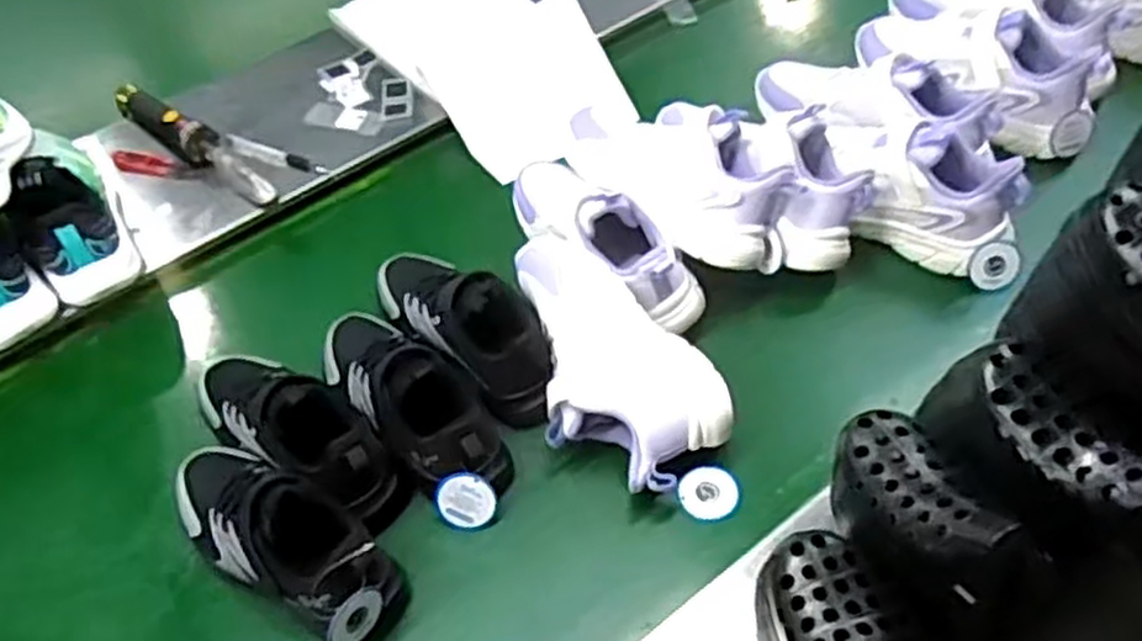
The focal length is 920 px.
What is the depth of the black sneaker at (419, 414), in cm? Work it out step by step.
Edges: (346, 313), (502, 493)
Physical size across the view ≈ 19.5 cm
Apparent size = √((502 - 346)² + (493 - 313)²) = 238 px
Distance from the camera = focal length · physical size / apparent size = 920 · 19.5 / 238 = 75.4 cm
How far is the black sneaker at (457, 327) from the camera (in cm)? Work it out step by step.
Edges: (382, 264), (546, 416)
Physical size across the view ≈ 19.3 cm
Apparent size = √((546 - 382)² + (416 - 264)²) = 224 px
Distance from the camera = focal length · physical size / apparent size = 920 · 19.3 / 224 = 79.3 cm
